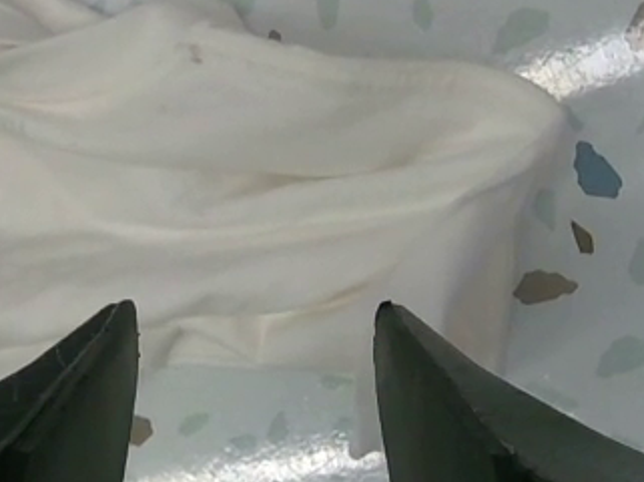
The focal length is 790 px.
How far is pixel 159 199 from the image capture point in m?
0.324

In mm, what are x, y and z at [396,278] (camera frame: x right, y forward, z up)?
(26, 290, -13)

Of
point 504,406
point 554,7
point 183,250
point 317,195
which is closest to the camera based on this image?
point 504,406

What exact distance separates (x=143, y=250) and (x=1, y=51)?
103 millimetres

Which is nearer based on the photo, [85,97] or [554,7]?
[554,7]

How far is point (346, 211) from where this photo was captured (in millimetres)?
298

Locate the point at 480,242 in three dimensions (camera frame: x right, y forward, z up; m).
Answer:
(0.055, 0.282, 0.000)

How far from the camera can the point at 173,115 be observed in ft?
1.014

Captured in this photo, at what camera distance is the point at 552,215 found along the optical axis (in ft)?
0.932

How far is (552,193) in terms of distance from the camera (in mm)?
283

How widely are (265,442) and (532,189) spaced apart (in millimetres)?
147

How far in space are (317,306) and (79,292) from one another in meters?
0.108

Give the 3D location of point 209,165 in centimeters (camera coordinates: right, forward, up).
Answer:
(-4.5, 31.3, 3.0)

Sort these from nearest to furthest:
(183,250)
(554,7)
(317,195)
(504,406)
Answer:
(504,406)
(554,7)
(317,195)
(183,250)

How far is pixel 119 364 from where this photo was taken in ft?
0.413

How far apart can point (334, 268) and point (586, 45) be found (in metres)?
0.119

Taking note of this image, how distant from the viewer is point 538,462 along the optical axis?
0.078 m

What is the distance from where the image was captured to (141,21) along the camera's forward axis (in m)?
0.309

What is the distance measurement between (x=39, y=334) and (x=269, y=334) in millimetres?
111

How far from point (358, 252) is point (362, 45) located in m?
0.078

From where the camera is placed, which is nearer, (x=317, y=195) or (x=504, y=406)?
(x=504, y=406)

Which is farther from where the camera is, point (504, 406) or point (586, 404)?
point (586, 404)

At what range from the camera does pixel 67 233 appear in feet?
1.133
